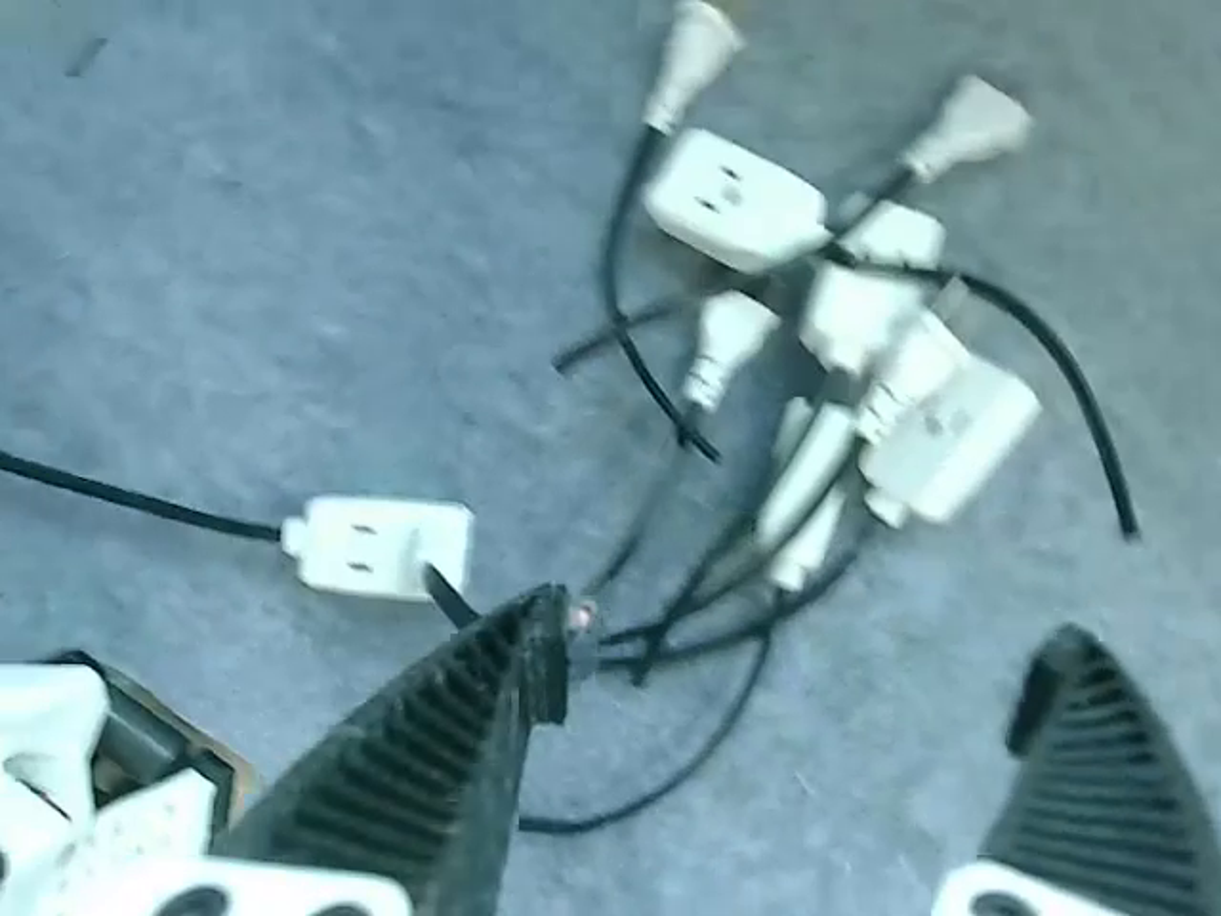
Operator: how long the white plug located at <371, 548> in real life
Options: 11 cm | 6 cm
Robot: 6 cm
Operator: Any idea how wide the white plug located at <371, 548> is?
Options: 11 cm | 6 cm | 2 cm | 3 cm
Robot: 3 cm
